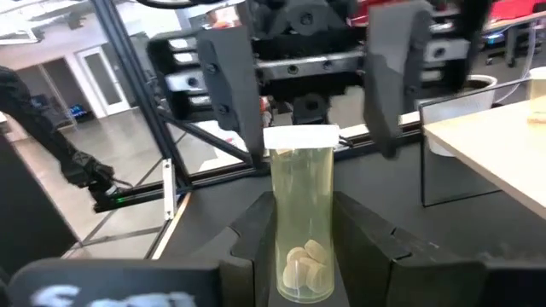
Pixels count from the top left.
[INFO] pixel (251, 89) camera distance (m): 0.130
[INFO] camera range to pixel (164, 243) (m): 0.562
[INFO] camera range to pixel (446, 229) (m): 0.409
[INFO] pixel (347, 76) range from camera (m): 0.169
[INFO] pixel (320, 130) z-depth (m): 0.094
[INFO] camera depth of pixel (255, 124) (m): 0.118
[INFO] pixel (421, 176) distance from viewpoint (m): 0.445
[INFO] estimated 3D distance, pixel (251, 89) to pixel (255, 124) (m): 0.022
